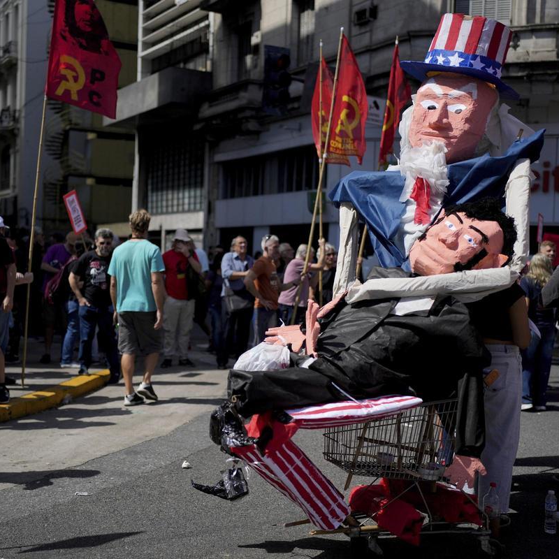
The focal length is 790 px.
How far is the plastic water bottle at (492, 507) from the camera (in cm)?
427.7
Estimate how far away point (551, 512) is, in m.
4.64
